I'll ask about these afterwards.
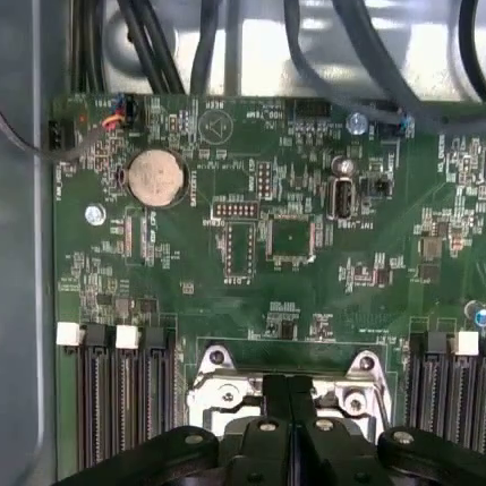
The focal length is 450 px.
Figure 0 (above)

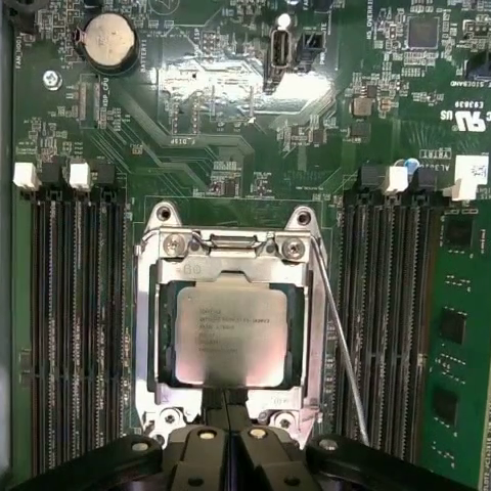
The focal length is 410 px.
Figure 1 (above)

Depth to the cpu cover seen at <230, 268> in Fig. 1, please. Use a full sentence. The camera sees the cpu cover seen at <230, 268> in Fig. 1 at a depth of 15.7 cm.
